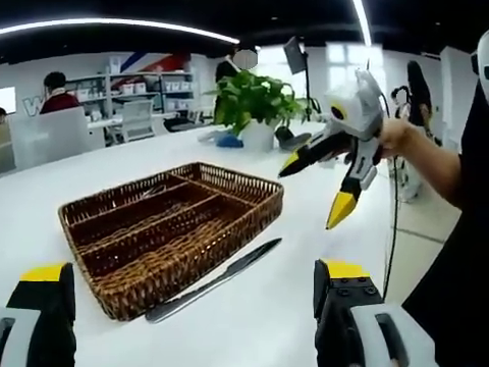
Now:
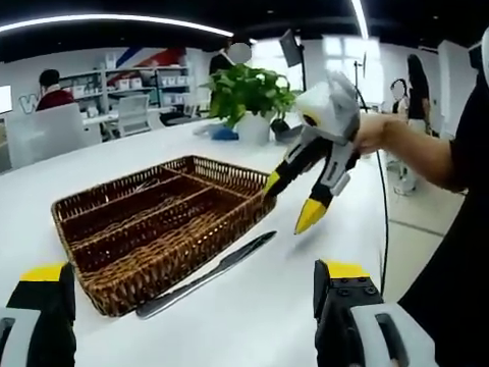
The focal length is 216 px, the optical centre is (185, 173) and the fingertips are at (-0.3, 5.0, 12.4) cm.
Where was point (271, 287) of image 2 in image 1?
[277, 293]
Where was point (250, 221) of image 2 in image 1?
[256, 228]
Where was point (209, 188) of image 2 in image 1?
[216, 195]
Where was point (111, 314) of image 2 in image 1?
[121, 318]
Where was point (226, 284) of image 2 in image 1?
[233, 290]
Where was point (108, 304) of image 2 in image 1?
[118, 308]
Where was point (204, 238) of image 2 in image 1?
[212, 243]
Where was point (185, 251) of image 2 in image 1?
[195, 256]
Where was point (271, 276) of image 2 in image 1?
[277, 282]
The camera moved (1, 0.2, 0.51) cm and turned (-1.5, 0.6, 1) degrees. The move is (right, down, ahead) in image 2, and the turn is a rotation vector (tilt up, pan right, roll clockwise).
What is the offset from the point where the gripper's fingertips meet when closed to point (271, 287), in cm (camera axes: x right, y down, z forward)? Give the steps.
Same point in image 1: (277, 293)
Lens distortion: too large to triangulate
Depth by eye ≈ 21.0 cm
Right of the camera ≈ 9.9 cm
Down from the camera ≈ 13.1 cm
From the fingertips = (right, down, depth) - fingertips = (9.9, 13.1, 21.0) - (-0.3, 5.0, 12.4) = (10.2, 8.1, 8.6) cm
Between the fingers? no
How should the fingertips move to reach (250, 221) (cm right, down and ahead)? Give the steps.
Same point in image 1: (256, 228)
Lens distortion: small
With the camera's turn undone = (256, 228) rotated by (1.5, -0.6, -1) degrees = (254, 221)
Disparity in x = 254 - 250 = 4 px, too small to triangulate
Depth by eye ≈ 31.4 cm
Right of the camera ≈ 9.8 cm
Down from the camera ≈ 7.3 cm
From the fingertips = (right, down, depth) - fingertips = (9.8, 7.3, 31.4) - (-0.3, 5.0, 12.4) = (10.1, 2.3, 19.0) cm
Between the fingers? no
